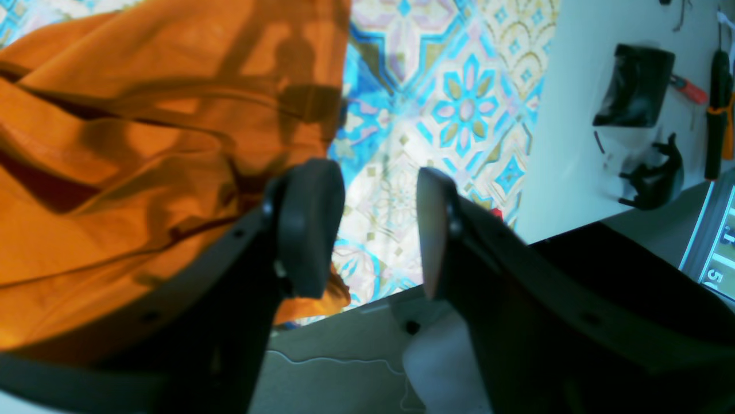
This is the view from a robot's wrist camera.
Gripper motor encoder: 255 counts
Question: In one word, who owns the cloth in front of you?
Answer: Unknown

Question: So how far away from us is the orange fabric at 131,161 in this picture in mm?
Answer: ~163 millimetres.

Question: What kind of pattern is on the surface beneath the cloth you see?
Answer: A colourful floral tile pattern.

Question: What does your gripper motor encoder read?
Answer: 255 counts.

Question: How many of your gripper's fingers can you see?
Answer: Two fingers.

